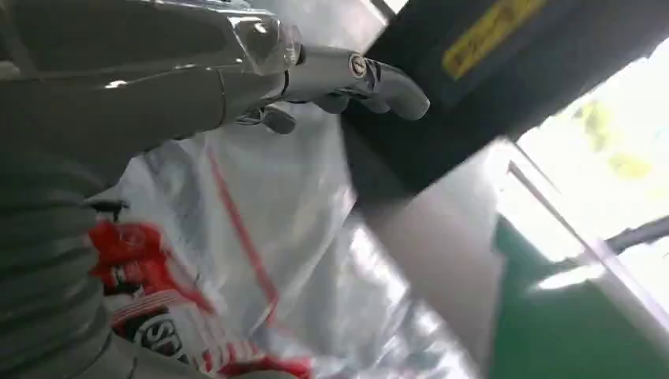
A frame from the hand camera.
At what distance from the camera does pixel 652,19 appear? It's about 207 mm away.
